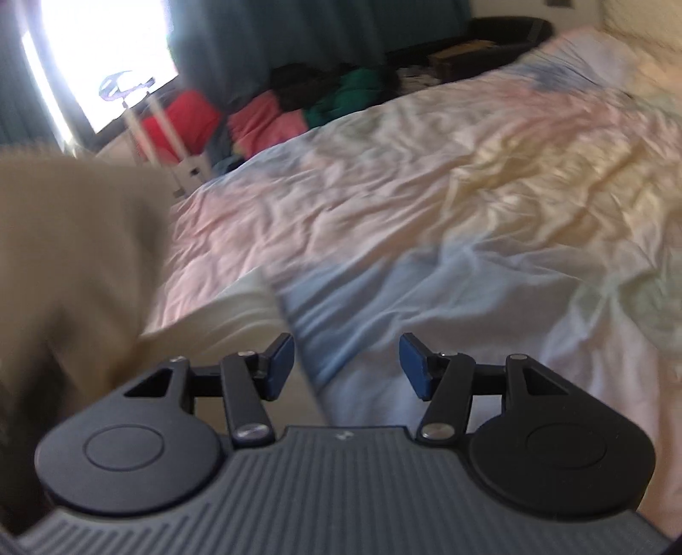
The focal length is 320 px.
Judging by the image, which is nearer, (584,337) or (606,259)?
(584,337)

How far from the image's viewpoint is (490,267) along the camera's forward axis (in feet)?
0.840

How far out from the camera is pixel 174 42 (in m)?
1.055

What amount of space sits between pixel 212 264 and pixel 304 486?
1.390 feet

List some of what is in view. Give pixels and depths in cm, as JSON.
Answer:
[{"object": "bed", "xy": [426, 214], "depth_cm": 34.6}]

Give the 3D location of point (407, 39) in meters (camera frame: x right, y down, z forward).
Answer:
(0.318, -1.206, 1.338)

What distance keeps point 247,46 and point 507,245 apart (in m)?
1.519

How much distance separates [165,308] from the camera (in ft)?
1.289

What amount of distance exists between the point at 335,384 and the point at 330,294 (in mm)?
98

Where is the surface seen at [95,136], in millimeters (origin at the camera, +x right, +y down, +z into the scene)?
(-1466, -769, 1291)

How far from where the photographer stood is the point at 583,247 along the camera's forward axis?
23.8 centimetres

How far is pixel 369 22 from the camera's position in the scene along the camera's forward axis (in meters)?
1.225

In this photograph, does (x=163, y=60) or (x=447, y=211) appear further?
(x=163, y=60)

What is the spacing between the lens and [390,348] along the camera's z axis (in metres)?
0.231

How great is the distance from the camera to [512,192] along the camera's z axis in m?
0.329

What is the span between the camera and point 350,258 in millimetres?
332

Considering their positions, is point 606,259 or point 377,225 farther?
point 377,225

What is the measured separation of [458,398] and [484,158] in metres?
0.408
